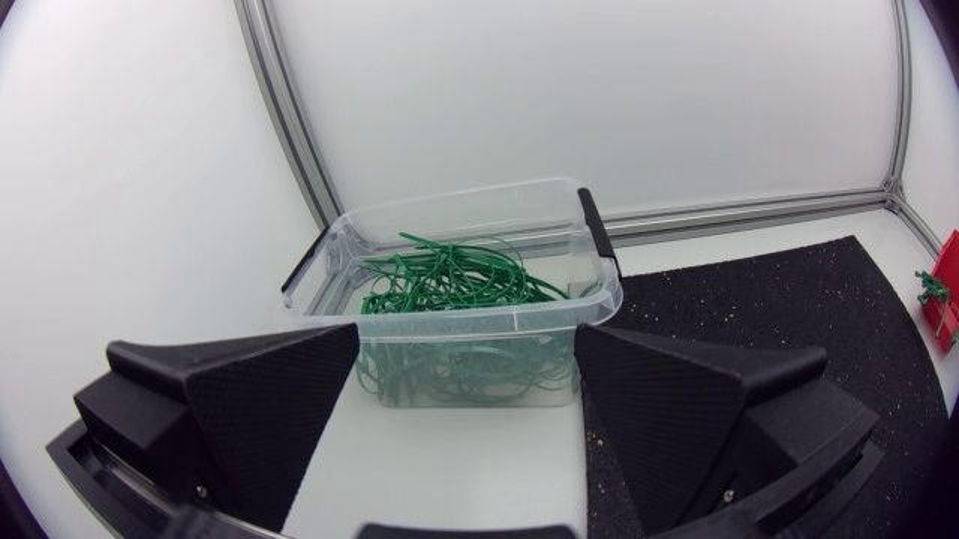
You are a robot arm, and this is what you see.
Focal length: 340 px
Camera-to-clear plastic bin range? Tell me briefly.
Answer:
Looks like 255mm.
